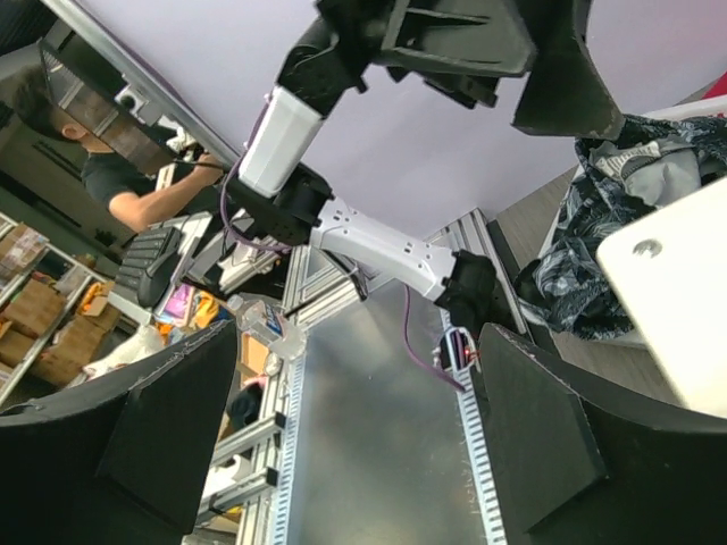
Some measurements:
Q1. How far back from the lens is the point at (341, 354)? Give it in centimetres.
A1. 90.3

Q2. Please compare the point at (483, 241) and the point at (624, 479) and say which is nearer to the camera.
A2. point at (624, 479)

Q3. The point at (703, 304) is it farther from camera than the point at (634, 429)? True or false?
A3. true

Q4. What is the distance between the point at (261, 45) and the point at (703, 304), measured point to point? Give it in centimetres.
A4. 71.2

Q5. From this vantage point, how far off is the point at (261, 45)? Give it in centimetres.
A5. 70.3

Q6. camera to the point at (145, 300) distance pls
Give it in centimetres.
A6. 67.4

